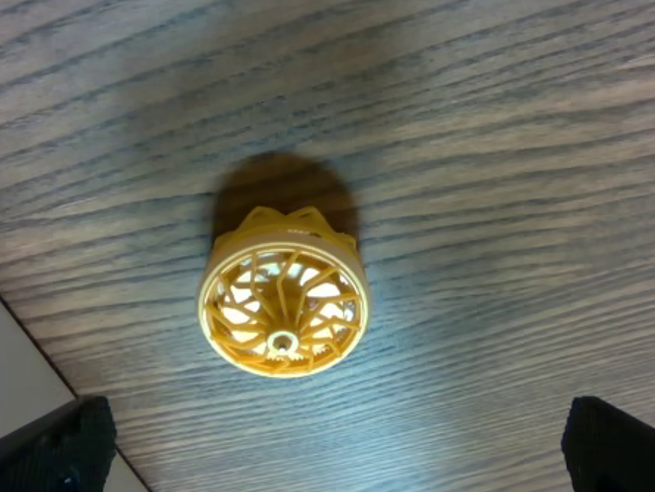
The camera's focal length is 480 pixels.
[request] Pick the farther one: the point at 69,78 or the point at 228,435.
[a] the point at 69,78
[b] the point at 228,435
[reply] b
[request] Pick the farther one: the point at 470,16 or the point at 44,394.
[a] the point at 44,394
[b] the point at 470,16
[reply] a
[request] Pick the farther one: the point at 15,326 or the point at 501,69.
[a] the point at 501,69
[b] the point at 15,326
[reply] b
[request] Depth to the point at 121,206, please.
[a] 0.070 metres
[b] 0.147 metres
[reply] b
